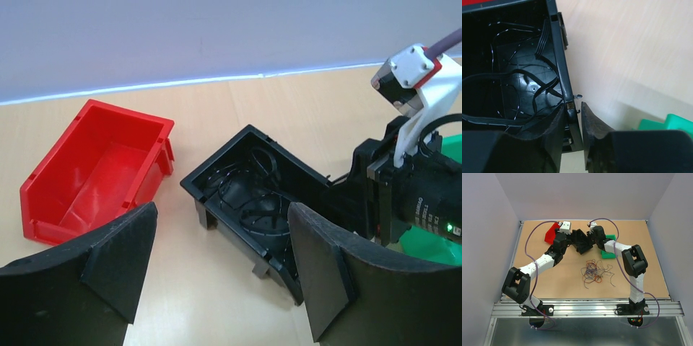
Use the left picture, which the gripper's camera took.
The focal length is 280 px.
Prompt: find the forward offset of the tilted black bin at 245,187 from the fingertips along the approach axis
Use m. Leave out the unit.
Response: 0.142

